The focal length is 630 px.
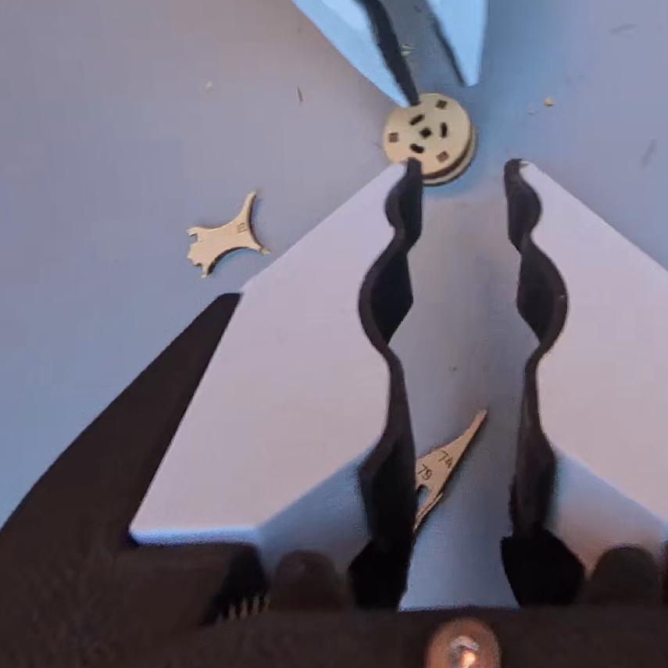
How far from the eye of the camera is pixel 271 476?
7.6 centimetres

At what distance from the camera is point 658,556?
0.062m

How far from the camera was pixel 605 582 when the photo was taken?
59 millimetres

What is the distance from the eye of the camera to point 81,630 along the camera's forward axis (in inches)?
2.67

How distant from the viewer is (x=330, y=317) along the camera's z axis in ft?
0.307

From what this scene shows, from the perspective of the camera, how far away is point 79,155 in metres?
0.238

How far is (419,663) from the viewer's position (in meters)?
0.055

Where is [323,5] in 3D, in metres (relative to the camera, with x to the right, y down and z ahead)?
(-0.002, -0.080, 0.145)

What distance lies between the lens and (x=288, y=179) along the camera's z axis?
0.658 ft

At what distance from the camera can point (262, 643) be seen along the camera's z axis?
59 millimetres
